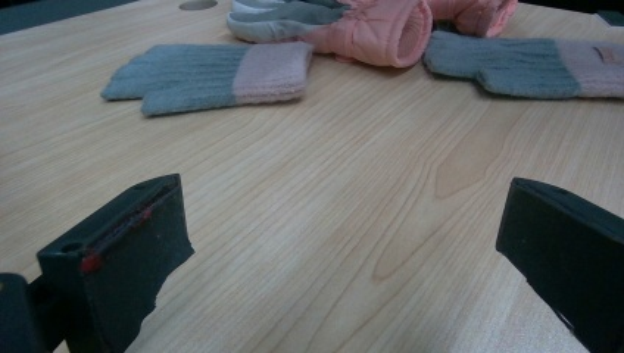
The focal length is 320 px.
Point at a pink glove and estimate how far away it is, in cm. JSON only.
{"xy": [480, 18], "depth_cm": 28.4}
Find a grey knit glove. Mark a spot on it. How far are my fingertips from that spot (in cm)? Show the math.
Where the fingertips would meet: pixel (339, 198), depth ≈ 11.4 cm
Grey knit glove: pixel (187, 77), depth ≈ 24.4 cm
Ahead = object depth − fingertip depth = 24.4 − 11.4 = 13.0 cm
Right of the fingertips ≈ -10.5 cm
Down from the fingertips ≈ -8.4 cm
Distance = √(ahead² + right² + down²) = √(13.0² + (-10.5)² + (-8.4)²) = 18.7 cm
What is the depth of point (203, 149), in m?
0.198
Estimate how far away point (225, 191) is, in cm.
17.1
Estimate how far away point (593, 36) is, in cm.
31.8
